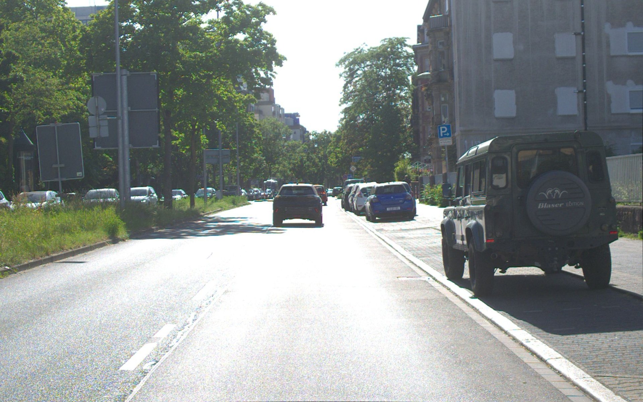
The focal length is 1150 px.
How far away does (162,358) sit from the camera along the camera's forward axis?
994 cm

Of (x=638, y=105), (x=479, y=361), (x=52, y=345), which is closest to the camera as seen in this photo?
(x=479, y=361)

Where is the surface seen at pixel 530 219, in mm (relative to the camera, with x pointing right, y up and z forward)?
(2577, -269, 14010)

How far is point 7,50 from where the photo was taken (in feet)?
189

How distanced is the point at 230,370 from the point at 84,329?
124 inches

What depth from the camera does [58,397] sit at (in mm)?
8155

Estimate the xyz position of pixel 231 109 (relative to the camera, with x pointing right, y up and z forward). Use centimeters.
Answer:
(-459, 456, 6015)

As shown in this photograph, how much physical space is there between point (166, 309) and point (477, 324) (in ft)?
12.3

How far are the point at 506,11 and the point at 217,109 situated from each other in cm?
2209

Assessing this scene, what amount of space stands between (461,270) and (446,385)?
896 centimetres

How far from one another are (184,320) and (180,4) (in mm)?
34867

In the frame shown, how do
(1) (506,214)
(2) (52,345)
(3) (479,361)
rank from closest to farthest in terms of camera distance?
(3) (479,361), (2) (52,345), (1) (506,214)

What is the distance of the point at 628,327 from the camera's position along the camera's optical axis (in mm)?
11547

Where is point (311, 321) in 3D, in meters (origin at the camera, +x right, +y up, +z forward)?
(-0.09, -1.35, 12.56)

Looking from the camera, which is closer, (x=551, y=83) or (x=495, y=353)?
(x=495, y=353)

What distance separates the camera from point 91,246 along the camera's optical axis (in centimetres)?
2562

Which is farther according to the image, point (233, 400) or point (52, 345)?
point (52, 345)

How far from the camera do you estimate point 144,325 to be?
12.3 m

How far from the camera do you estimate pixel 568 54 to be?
237 feet

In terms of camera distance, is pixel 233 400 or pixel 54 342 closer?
pixel 233 400

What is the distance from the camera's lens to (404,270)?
19919 millimetres

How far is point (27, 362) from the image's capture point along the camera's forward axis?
964 centimetres

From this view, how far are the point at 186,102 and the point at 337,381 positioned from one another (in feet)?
137
